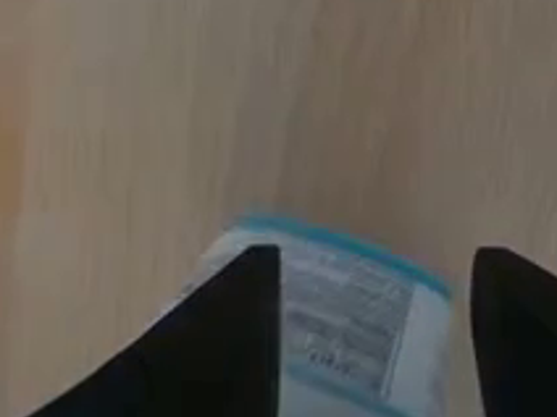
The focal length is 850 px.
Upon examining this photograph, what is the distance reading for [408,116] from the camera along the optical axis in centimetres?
16.0

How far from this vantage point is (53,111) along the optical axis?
0.583 feet

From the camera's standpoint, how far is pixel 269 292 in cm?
9.3

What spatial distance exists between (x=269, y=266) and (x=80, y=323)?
0.352 ft

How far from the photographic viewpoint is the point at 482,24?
5.92 inches

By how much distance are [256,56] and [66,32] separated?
3.9 cm

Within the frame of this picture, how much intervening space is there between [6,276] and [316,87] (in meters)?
0.09

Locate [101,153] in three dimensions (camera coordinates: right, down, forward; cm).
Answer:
(-3.7, -1.2, 17.9)

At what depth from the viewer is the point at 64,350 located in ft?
0.65

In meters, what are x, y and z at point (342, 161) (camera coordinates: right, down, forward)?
(0.013, -0.009, 0.166)

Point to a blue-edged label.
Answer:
(348, 334)

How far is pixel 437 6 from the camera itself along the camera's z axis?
0.15 meters

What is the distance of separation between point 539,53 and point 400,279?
0.05 m

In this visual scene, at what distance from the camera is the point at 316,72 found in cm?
16.1

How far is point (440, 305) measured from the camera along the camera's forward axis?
164 mm
